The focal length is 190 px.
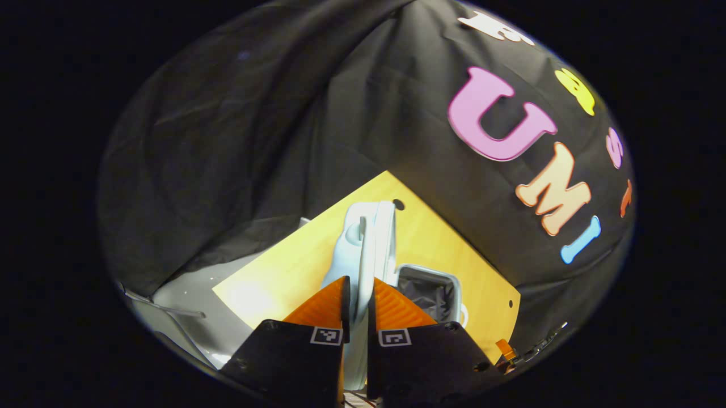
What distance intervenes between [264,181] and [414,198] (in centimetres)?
64.6

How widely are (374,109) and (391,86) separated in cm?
12.5

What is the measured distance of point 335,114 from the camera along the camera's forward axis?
25.49 inches

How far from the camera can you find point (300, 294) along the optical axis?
0.322 metres

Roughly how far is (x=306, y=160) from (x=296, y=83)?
1.443 ft

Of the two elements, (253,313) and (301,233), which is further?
(301,233)

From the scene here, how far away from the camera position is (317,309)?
0.086 metres

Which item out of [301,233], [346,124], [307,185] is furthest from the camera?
[307,185]

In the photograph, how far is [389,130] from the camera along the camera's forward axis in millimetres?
617

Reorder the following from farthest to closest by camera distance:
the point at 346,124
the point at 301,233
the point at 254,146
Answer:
the point at 346,124
the point at 254,146
the point at 301,233

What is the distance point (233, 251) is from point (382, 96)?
1147 mm

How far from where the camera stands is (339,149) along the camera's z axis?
0.763 metres

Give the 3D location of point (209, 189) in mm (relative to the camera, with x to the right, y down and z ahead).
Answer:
(-547, -70, 476)

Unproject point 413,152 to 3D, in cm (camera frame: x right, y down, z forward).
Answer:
(18.5, -22.7, 61.7)

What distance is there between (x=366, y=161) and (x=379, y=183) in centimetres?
16.3

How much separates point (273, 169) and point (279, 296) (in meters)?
0.598

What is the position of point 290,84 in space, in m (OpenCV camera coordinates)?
(-0.230, -0.442, 0.419)

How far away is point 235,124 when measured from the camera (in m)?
0.389

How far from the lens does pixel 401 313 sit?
0.084 m

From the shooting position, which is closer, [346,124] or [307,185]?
[346,124]

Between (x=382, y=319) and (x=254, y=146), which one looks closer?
(x=382, y=319)

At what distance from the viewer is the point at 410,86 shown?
459mm

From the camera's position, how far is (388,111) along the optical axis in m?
0.567
